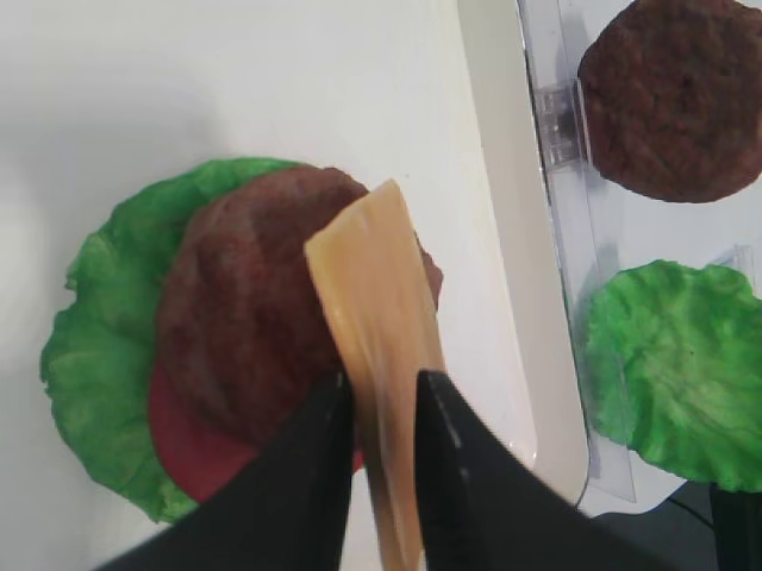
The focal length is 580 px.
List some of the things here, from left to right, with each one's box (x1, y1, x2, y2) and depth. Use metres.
- green lettuce leaf: [40, 158, 295, 522]; 0.165 m
- red tomato slice: [148, 364, 260, 502]; 0.170 m
- brown burger patty: [156, 167, 367, 445]; 0.154 m
- clear plastic holder: [519, 0, 636, 502]; 0.272 m
- brown burger patty: [579, 0, 762, 202]; 0.238 m
- green lettuce leaf: [587, 261, 762, 492]; 0.284 m

